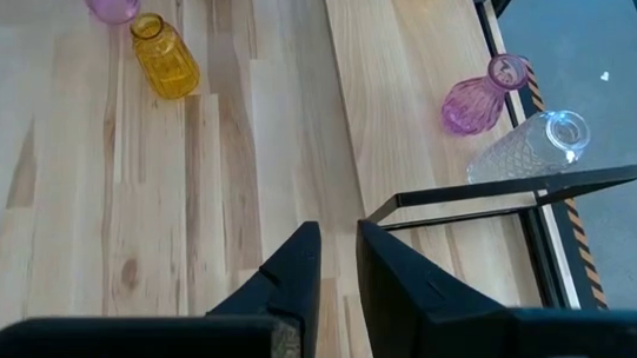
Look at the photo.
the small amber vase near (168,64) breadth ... 5.4cm.
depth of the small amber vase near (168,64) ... 44.4cm.
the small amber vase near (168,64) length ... 11.1cm.
